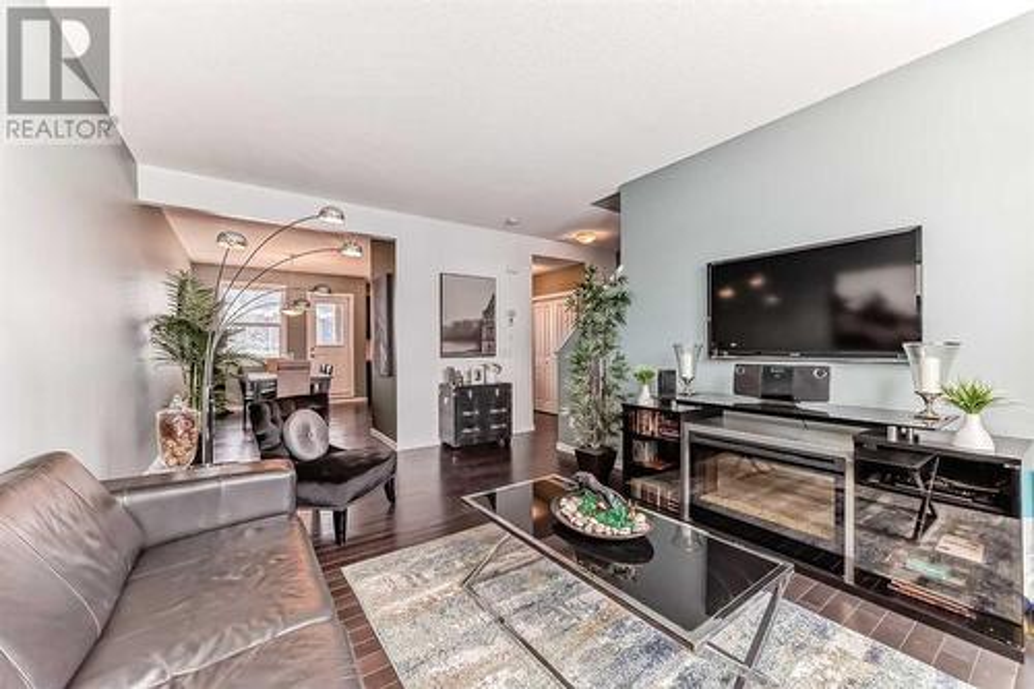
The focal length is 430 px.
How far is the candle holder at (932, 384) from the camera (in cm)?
211.7
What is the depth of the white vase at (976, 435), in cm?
188.7
